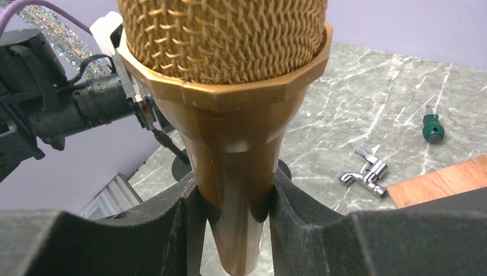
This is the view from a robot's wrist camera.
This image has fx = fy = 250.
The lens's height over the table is 19.6 inches.
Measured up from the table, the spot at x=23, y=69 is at 16.7 inches.
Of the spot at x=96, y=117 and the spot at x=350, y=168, the spot at x=350, y=168 is lower.
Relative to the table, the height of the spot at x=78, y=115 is 14.1 inches.
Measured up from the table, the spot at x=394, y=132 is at 0.0 inches.
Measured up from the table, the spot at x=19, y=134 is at 15.1 inches.
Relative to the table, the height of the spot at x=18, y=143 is 14.8 inches.
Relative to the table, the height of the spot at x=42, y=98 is 15.4 inches.
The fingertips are 14.8 inches off the table.
